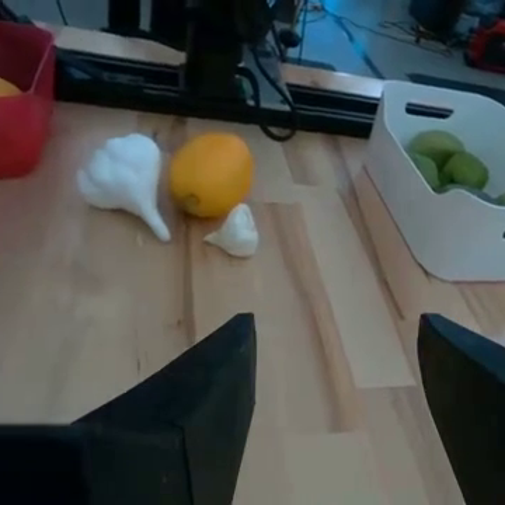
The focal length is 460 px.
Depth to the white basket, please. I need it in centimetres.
33.3 centimetres

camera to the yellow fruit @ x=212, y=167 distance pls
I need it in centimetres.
32.3 centimetres

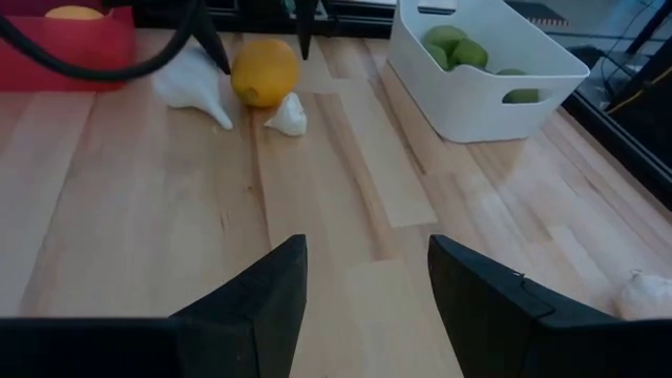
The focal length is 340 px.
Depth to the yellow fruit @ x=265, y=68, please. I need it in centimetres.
30.0 centimetres

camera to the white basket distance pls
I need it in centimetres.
31.2 centimetres

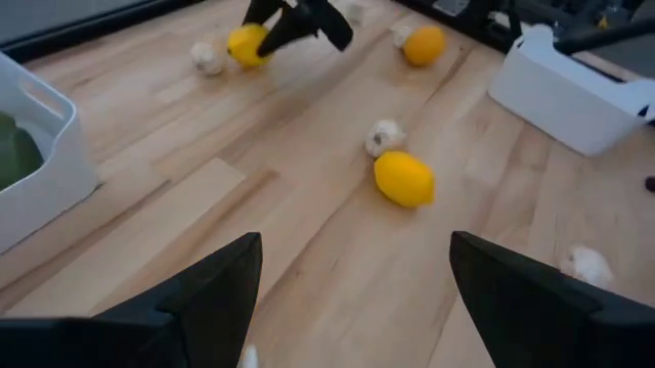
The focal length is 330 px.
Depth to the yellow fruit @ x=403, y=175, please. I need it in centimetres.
32.7 centimetres

